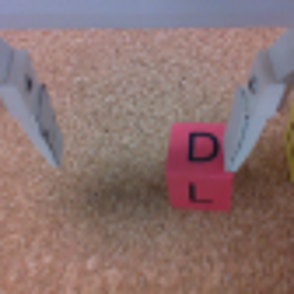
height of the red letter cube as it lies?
1.5 inches.
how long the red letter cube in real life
1.8 inches.
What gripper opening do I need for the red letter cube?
1.1 inches.
